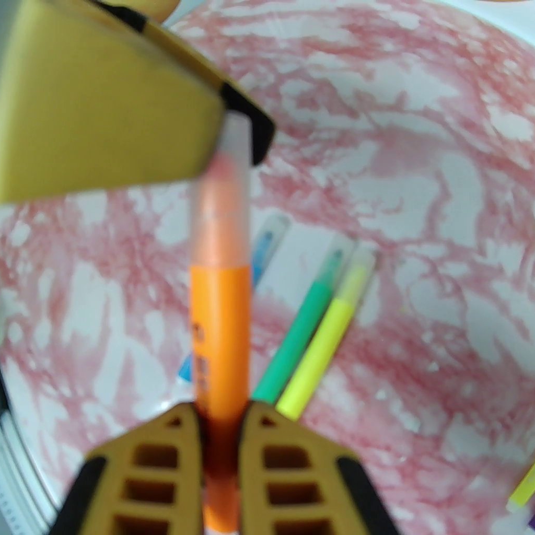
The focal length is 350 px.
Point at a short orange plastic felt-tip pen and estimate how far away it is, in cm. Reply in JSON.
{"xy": [221, 277], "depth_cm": 7.8}
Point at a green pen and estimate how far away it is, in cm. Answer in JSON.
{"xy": [288, 355], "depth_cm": 20.2}
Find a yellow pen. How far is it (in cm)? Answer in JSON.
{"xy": [330, 333], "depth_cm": 19.7}
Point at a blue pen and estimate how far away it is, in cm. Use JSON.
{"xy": [269, 236], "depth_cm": 24.6}
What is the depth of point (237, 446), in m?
0.084
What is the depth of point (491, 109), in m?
0.211
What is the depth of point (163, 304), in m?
0.267
